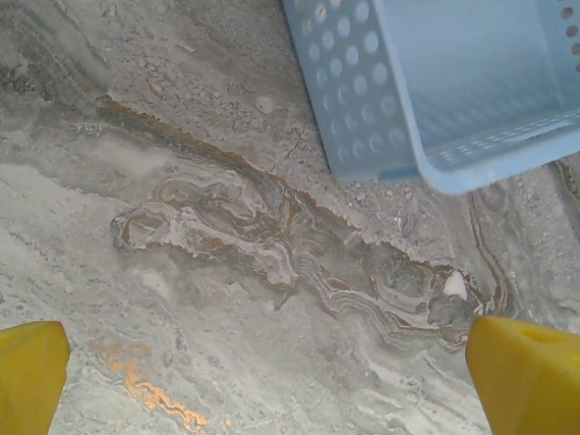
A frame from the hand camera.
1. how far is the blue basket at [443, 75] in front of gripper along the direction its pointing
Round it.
9 in.
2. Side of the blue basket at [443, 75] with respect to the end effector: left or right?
Right.
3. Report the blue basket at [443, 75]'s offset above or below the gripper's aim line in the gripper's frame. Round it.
1 in up.
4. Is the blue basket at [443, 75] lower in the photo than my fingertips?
No.
